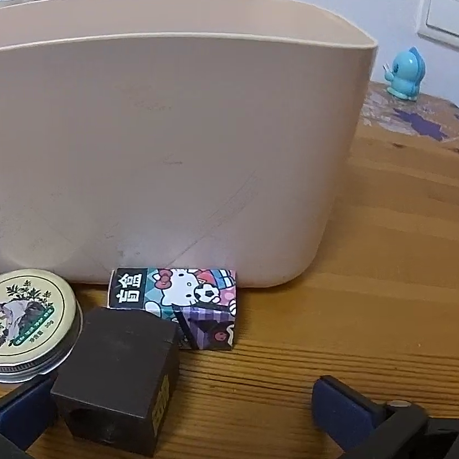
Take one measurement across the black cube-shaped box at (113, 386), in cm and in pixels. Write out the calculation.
Actual span ≈ 4.8 cm
Opposite edges: (96, 441), (138, 311)
Span in the image = √((138 − 96)² + (441 − 311)²) = 137 px
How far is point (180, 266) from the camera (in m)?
0.173
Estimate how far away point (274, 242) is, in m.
0.165
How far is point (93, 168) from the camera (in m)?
0.136
